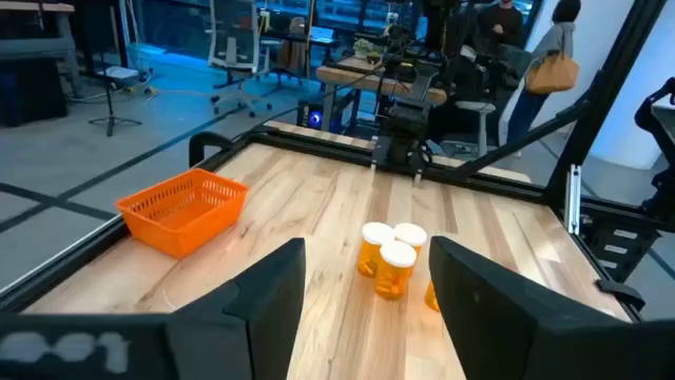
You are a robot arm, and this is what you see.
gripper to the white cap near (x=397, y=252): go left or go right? Right
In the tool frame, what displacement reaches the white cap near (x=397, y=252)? Right: 2.3 in, down: 6.2 in, forward: 10.9 in
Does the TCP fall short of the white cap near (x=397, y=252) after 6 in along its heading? Yes
